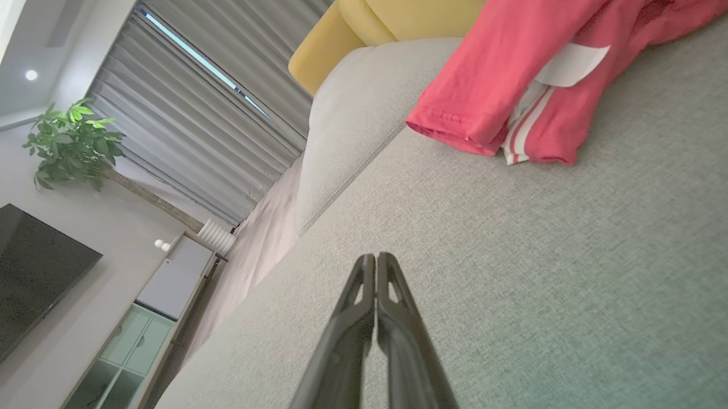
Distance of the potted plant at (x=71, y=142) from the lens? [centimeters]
Roughly 275.1 centimeters from the viewpoint.
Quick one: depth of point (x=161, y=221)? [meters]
The depth is 3.342 meters.
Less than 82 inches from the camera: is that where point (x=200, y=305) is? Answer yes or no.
No
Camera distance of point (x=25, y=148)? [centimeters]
About 282.3 centimeters.
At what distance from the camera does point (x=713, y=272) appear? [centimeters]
Its depth is about 10.6 centimeters.
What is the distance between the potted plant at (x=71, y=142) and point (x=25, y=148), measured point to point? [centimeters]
They're about 53.5 centimeters apart.
